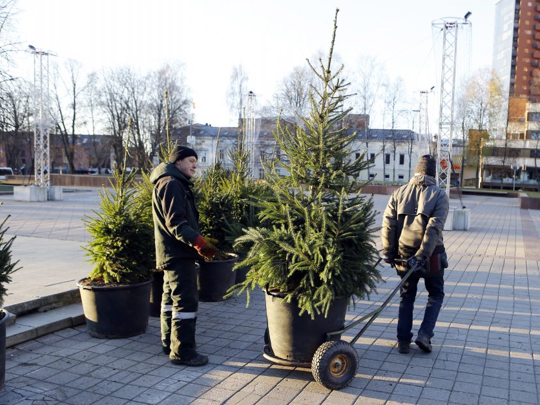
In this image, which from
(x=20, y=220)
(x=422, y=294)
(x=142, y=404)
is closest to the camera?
(x=142, y=404)

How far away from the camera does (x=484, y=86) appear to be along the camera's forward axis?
185 feet

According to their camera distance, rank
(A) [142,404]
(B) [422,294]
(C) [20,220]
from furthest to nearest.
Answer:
1. (C) [20,220]
2. (B) [422,294]
3. (A) [142,404]

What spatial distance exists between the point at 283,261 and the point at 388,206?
5.23 ft

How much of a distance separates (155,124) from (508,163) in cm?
4452

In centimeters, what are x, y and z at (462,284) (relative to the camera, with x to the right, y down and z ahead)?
(332, 142, 784)

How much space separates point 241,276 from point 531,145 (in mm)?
71137

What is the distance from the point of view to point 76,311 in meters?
5.40

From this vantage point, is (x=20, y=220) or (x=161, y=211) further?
(x=20, y=220)

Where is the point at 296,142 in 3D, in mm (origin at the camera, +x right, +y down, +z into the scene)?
(248, -556, 4195)

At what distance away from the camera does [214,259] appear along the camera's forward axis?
6332 millimetres

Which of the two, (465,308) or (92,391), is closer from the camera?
(92,391)

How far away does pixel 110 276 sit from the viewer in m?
4.77

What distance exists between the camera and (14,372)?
3.96 m

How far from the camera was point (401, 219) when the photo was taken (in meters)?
4.77

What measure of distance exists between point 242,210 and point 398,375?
3530 millimetres

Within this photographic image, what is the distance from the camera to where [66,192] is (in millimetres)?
30639

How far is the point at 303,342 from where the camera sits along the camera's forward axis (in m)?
3.92

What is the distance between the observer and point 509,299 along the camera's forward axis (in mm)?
6911

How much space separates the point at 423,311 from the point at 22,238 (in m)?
8.91

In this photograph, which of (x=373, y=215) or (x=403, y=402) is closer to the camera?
(x=403, y=402)

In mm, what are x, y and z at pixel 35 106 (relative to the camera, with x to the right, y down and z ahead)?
(-11561, -4721, 22389)

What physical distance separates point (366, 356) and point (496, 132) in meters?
61.4
